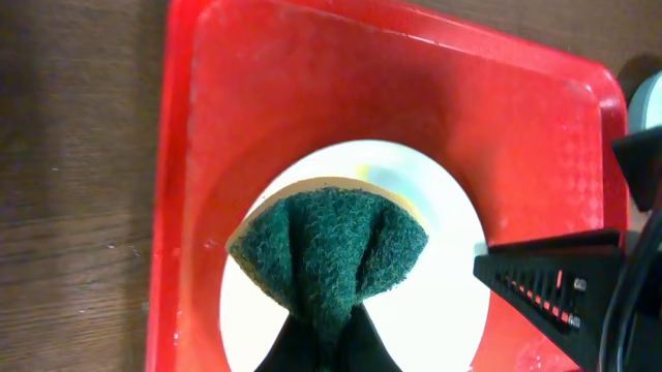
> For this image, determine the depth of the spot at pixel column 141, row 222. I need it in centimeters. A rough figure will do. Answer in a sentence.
The spot at pixel column 141, row 222 lies at roughly 18 cm from the camera.
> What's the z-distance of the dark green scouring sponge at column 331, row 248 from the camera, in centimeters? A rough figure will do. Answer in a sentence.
Measured from the camera, the dark green scouring sponge at column 331, row 248 is 8 cm away.
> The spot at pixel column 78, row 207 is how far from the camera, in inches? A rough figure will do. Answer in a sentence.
Relative to the camera, the spot at pixel column 78, row 207 sits at a depth of 7 in.
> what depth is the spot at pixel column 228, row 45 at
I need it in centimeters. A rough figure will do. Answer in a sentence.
Relative to the camera, the spot at pixel column 228, row 45 sits at a depth of 20 cm.
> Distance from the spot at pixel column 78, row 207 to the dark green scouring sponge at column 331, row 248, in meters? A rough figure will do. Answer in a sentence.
The spot at pixel column 78, row 207 lies at a distance from the dark green scouring sponge at column 331, row 248 of about 0.16 m.
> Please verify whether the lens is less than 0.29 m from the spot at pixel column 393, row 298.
Yes.
